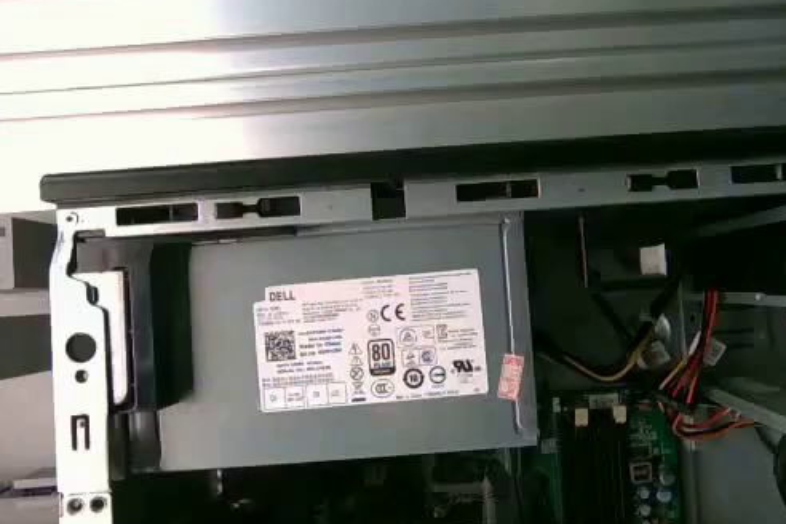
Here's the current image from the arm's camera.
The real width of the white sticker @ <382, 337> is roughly 43 mm.
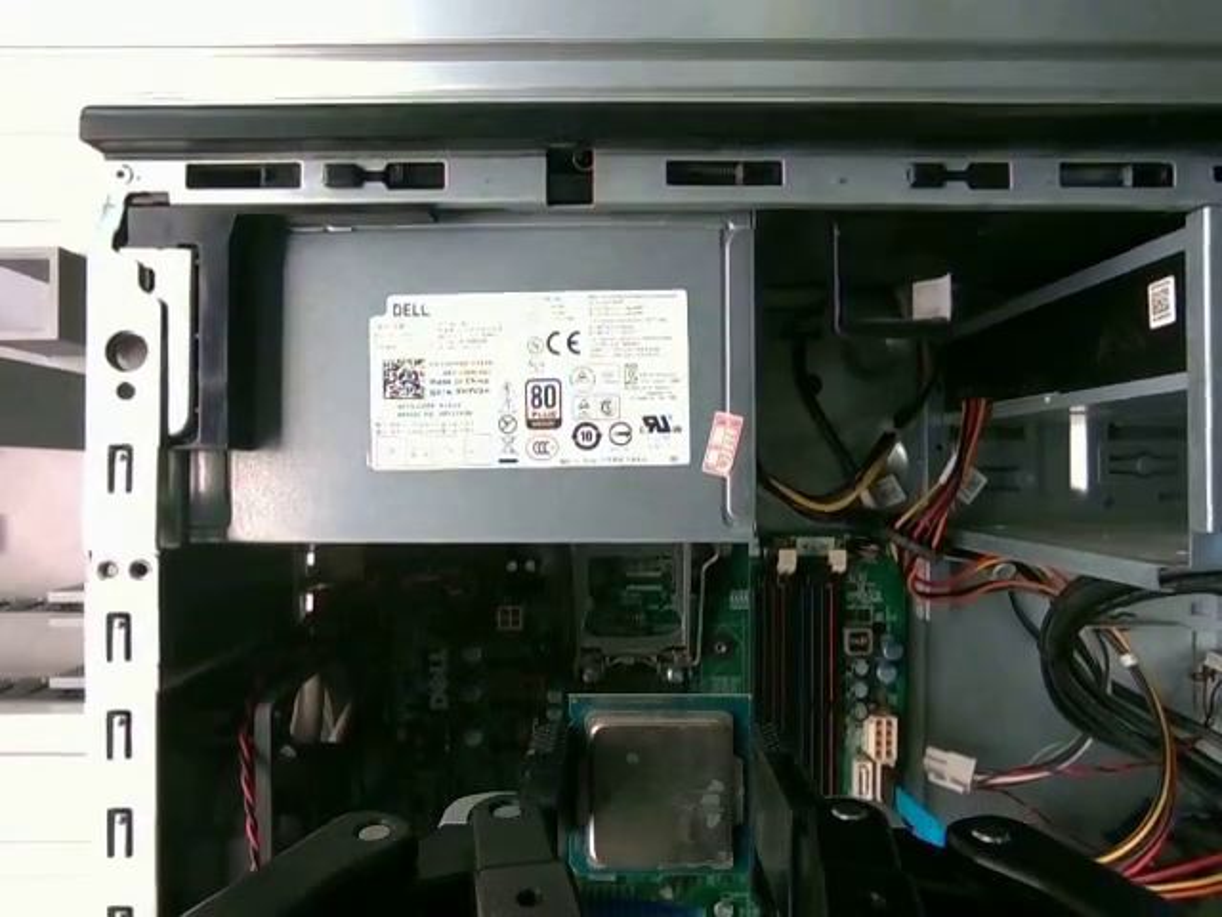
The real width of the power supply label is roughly 42 mm.
